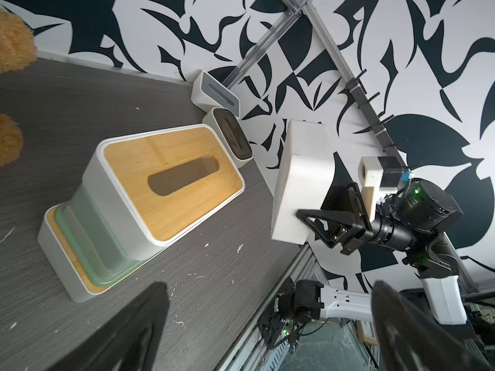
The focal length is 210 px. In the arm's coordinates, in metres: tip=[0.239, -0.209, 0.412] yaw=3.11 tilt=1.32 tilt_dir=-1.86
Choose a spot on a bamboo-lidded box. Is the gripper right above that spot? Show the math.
Bamboo-lidded box: pixel (161, 178)
Where the gripper would land: (69, 356)
Error right in the picture ≈ -0.029 m (measured parallel to the ground, though from here the point appears right of the landing spot)
Error up in the picture ≈ 0.140 m
Picture right, in the arm's axes = (cos(yaw), sin(yaw)) = (cos(3.11), sin(3.11)) = (-1.000, 0.032)
Picture up, in the arm's axes = (-sin(yaw), cos(yaw)) = (-0.032, -1.000)
Move = error right × picture right + error up × picture up = -0.029 × (-1.000, 0.032) + 0.140 × (-0.032, -1.000) = (0.025, -0.141) m
Goal = tip + move = (0.239, -0.209) + (0.025, -0.141) = (0.264, -0.350) m
Length of the move = √(0.025² + (-0.141)²) = 0.143 m
Lined up (within 0.02 m)? 0.143 ≥ 0.02, so no
